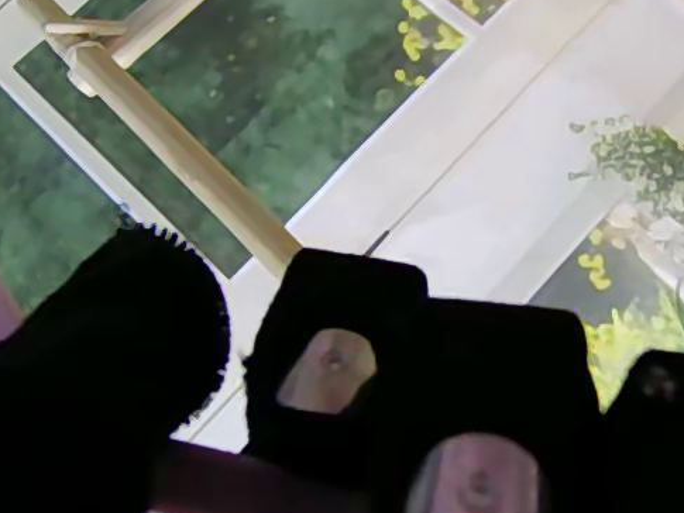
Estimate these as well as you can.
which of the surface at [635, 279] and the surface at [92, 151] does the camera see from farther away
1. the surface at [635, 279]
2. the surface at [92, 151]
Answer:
2
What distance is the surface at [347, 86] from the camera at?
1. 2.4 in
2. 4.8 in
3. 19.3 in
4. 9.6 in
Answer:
3
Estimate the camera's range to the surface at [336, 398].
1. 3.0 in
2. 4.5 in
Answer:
1
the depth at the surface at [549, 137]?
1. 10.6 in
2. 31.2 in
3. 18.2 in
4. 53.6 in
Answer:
3
